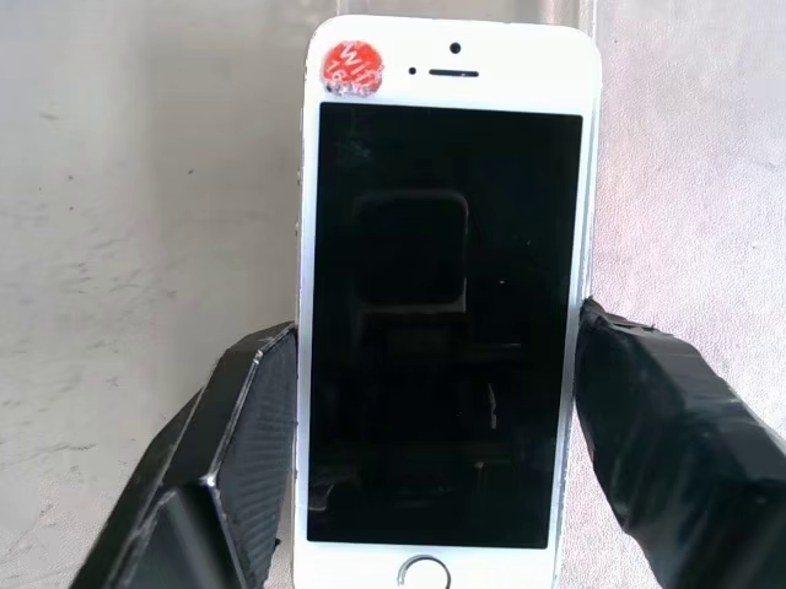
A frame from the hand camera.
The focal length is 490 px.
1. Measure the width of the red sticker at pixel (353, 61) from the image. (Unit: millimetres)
11 mm.
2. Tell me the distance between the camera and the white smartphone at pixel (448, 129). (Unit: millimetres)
89 mm.
